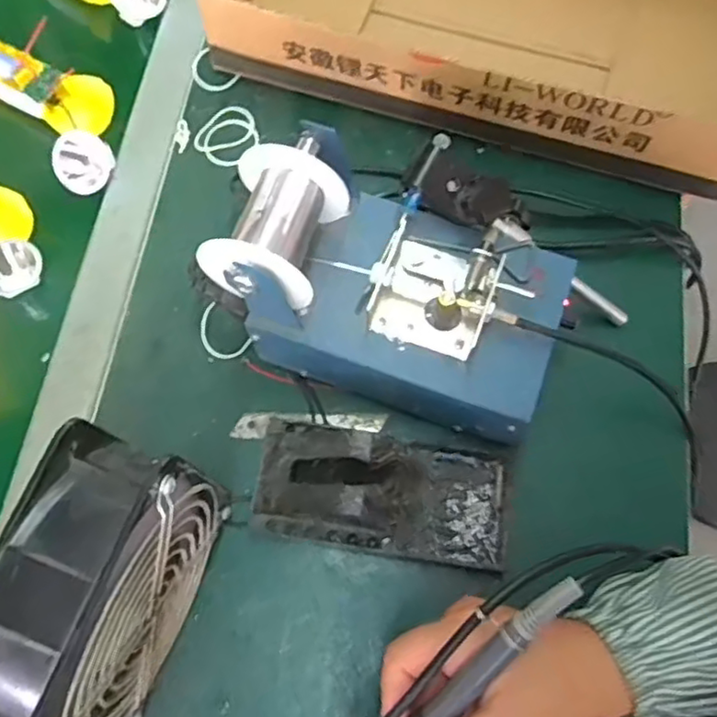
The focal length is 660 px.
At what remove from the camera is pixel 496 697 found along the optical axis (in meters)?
0.297

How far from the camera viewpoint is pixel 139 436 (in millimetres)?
436

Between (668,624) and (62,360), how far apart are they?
399 mm

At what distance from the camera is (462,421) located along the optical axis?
41.1 centimetres

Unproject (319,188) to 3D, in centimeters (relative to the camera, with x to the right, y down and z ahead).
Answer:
(-2.2, -9.6, 37.1)

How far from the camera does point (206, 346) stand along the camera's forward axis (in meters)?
0.463

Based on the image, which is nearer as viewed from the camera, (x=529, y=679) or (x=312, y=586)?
(x=529, y=679)

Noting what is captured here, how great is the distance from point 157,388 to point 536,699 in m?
0.299

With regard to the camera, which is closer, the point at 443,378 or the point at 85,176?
the point at 443,378

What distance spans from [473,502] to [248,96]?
36.6cm

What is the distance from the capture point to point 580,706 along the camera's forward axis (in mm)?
303

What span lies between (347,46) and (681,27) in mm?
287

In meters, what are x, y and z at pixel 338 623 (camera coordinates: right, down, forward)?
(-0.012, 0.163, 0.402)

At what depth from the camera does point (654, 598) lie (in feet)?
1.051

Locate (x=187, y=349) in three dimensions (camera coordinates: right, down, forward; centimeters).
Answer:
(-12.0, -0.6, 46.2)

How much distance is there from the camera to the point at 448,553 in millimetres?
409

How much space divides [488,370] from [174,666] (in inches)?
10.12

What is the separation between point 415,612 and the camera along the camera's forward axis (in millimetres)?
405

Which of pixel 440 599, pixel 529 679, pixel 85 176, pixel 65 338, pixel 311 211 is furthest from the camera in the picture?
pixel 85 176

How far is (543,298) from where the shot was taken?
40.2 centimetres

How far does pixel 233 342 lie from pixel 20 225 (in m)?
0.187

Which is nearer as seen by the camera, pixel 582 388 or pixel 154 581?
pixel 154 581

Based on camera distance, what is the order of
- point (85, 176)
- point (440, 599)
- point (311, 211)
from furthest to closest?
point (85, 176)
point (440, 599)
point (311, 211)
